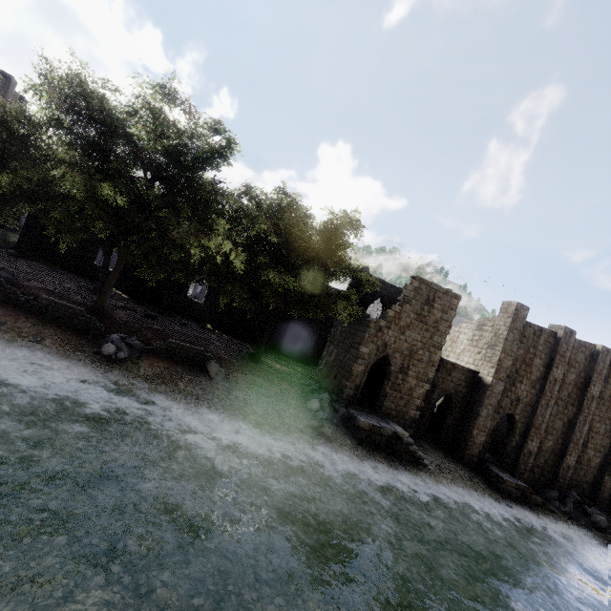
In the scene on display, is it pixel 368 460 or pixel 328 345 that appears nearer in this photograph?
pixel 368 460

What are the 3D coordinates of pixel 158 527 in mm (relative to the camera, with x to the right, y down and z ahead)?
(-3721, 5600, 7707)

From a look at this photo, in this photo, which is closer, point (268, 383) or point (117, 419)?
point (117, 419)

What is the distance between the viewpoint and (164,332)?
18.3 meters

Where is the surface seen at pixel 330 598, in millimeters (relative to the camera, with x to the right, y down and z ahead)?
(655, 7576, 7910)

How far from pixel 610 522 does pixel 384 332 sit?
23.9m

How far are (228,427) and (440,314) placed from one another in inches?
624

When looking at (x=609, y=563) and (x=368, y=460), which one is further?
(x=609, y=563)

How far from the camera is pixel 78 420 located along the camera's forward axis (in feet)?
32.1

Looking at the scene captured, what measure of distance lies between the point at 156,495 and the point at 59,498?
85.3 inches

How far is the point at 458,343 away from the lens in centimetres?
2733

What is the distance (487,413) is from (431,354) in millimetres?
6741

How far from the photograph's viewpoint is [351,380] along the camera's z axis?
19.9 metres

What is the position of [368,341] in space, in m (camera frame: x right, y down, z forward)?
(4.10, 2.35, 20.03)

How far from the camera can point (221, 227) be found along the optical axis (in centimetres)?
1523

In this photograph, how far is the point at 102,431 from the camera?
9.80 metres

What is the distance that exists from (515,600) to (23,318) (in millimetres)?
22307

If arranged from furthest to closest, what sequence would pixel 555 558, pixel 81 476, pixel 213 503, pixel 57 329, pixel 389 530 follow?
1. pixel 555 558
2. pixel 57 329
3. pixel 389 530
4. pixel 213 503
5. pixel 81 476

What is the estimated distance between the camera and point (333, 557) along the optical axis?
9297 millimetres

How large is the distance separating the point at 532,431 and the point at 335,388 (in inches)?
640

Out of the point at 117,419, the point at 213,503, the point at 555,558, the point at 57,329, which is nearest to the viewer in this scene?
the point at 213,503

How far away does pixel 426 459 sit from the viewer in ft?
65.5

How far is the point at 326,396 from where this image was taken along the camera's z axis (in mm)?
19656
